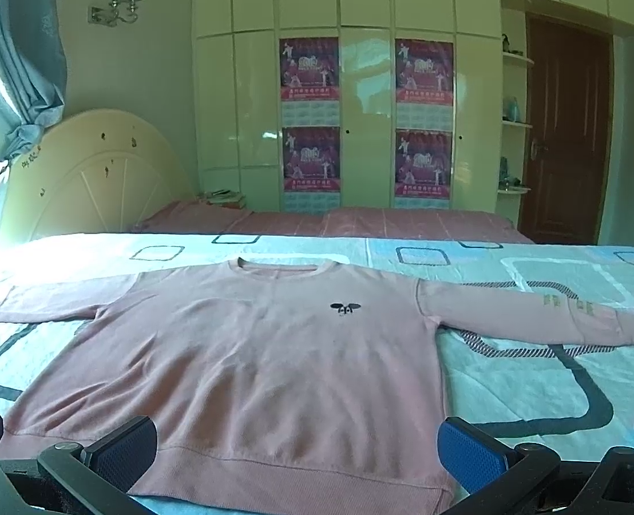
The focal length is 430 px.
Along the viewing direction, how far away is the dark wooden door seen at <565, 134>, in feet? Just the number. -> 9.8
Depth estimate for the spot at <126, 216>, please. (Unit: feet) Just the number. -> 6.2
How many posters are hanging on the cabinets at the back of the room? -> Four posters
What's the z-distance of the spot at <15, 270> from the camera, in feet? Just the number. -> 2.6
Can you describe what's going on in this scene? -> A pinkish long-sleeved sweatshirt is spread out on a bed with a light blue patterned sheet, and two dark gripper jaws with blue pads reach in from the bottom edge. Behind the bed are glossy pale yellow-green cabinets with colorful posters on them, and a dark wooden door stands to the right. A curved cream headboard and a blue curtain are on the left.
